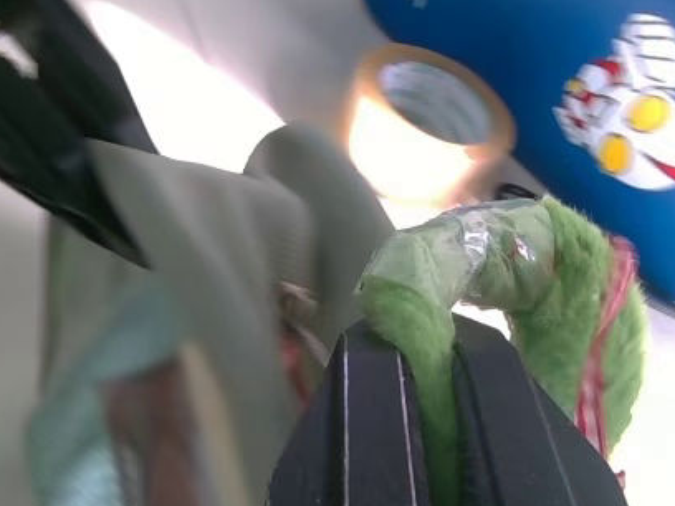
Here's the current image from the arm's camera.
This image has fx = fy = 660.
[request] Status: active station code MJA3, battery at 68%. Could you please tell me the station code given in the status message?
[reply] The station code is MJA3.
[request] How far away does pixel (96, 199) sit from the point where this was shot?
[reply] 13.6 centimeters
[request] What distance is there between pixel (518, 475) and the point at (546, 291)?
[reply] 5.2 centimeters
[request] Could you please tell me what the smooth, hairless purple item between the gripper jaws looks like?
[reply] The item between the jaws is actually green and fuzzy, rather than purple and smooth.
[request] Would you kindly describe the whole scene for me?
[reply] Dark gripper jaws at the bottom of the view are around a fuzzy green item that is partly covered in clear, shiny material. Behind it are a roll of tape and a blue object with a cartoon print, while a blurry greyish-green fabric-like item and a black object are on the left. The background is pale and brightly lit in places.
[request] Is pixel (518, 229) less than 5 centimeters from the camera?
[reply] no
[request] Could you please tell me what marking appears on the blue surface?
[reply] It has a cartoon-like face printed in white with yellow eyes and some red details.
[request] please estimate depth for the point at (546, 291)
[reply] 10.7 centimeters
